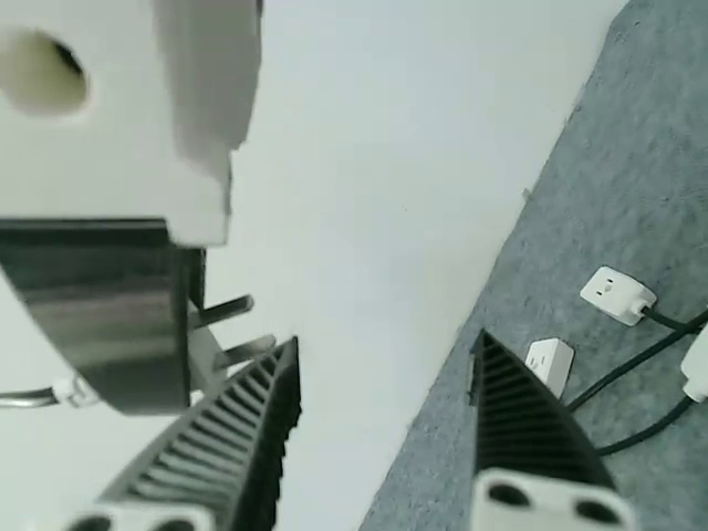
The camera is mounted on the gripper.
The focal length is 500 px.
The depth of point (395,164) is 22.7 inches.
The depth of point (66,117) is 2.2 inches.
The depth of point (154,480) is 3.1 inches.
The depth of point (512,63) is 24.4 inches.
The depth of point (316,73) is 22.2 inches.
The depth of point (349,50) is 22.7 inches.
The distance between the lens and point (347,56) is 22.7 inches.
In the real scene, point (347,56) and point (512,63) are separated by 8.2 inches, point to point.
